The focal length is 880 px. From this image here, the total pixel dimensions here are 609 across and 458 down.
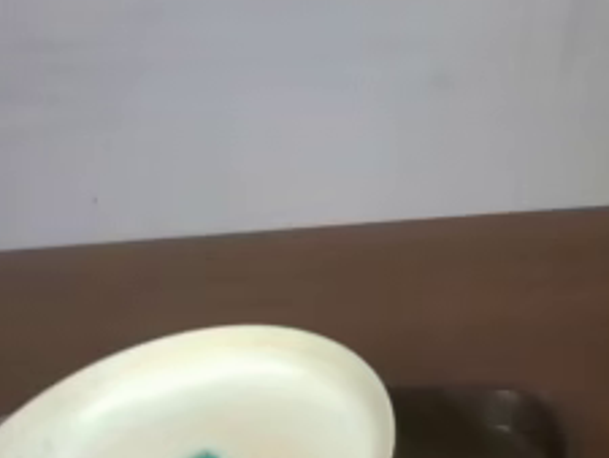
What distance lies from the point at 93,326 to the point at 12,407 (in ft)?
0.284

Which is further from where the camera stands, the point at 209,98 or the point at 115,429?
the point at 209,98

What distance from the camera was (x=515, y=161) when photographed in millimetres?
608

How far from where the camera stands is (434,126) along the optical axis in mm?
614

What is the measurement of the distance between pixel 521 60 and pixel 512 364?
23.1cm

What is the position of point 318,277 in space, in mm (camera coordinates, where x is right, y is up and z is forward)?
(11, -32, 585)

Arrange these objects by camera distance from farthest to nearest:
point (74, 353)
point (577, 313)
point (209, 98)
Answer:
point (209, 98) > point (74, 353) > point (577, 313)

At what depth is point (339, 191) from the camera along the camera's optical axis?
65.1cm

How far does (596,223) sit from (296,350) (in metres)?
0.259

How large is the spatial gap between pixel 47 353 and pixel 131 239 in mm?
162

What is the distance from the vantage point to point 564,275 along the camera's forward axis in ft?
1.704

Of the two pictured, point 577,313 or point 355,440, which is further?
point 577,313

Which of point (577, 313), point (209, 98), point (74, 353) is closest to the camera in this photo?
point (577, 313)

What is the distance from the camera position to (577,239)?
0.559 m

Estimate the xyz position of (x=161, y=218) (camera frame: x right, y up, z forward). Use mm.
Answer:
(-101, 6, 697)

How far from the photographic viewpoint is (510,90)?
58.9 centimetres

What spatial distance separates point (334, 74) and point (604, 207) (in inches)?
8.18

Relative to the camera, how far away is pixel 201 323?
1.837 feet

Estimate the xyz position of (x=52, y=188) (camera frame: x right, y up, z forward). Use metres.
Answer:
(-0.178, 0.028, 0.709)

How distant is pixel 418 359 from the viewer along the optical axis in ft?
1.528

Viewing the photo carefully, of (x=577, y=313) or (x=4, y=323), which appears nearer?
(x=577, y=313)

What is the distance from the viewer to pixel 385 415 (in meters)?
0.366

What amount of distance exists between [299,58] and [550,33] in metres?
0.170
